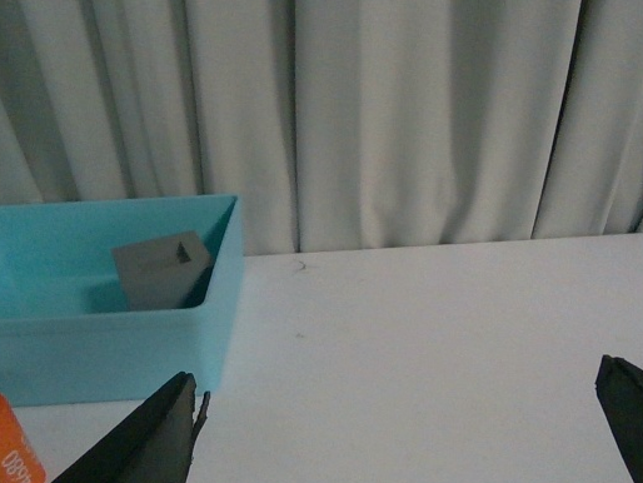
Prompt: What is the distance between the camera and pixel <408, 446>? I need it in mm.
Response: 395

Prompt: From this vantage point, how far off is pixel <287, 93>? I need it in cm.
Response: 57.6

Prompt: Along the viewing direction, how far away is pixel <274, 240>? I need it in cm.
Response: 67.2

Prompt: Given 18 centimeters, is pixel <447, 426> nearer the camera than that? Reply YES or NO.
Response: NO

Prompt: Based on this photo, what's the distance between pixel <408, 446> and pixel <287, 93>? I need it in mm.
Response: 396

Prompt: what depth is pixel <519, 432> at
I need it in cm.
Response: 40.1

